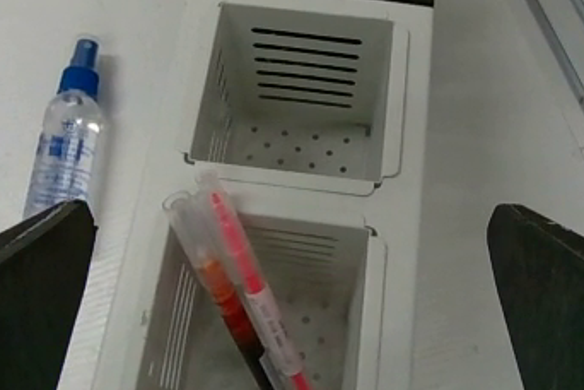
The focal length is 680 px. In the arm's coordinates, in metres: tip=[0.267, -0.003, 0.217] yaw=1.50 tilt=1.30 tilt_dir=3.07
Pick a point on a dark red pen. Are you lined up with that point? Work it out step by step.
Dark red pen: at (241, 329)
Spot straight below the gripper: (296, 341)
Offset right in the image: about -0.021 m
Offset up in the image: about -0.004 m
Image right, in the arm's axes = (cos(yaw), sin(yaw)) = (cos(1.50), sin(1.50)) = (0.071, 0.997)
Image up, in the arm's axes = (-sin(yaw), cos(yaw)) = (-0.997, 0.071)
Move = offset right * image right + offset up * image up = -0.021 * (0.071, 0.997) + (-0.004) * (-0.997, 0.071) = (0.002, -0.021) m
Goal = tip + move = (0.267, -0.003) + (0.002, -0.021) = (0.269, -0.024) m
Distance to move = sqrt(0.002^2 + (-0.021)^2) = 0.021 m
Lined up (within 0.02 m)? 0.021 >= 0.02, so no
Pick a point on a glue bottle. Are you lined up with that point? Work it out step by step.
Glue bottle: at (67, 144)
Spot straight below the gripper: (296, 341)
Offset right in the image: about -0.128 m
Offset up in the image: about 0.106 m
Image right, in the arm's axes = (cos(yaw), sin(yaw)) = (cos(1.50), sin(1.50)) = (0.071, 0.997)
Image up, in the arm's axes = (-sin(yaw), cos(yaw)) = (-0.997, 0.071)
Move = offset right * image right + offset up * image up = -0.128 * (0.071, 0.997) + 0.106 * (-0.997, 0.071) = (-0.115, -0.120) m
Goal = tip + move = (0.267, -0.003) + (-0.115, -0.120) = (0.152, -0.123) m
Distance to move = sqrt((-0.115)^2 + (-0.120)^2) = 0.166 m
Lined up (within 0.02 m)? 0.166 >= 0.02, so no
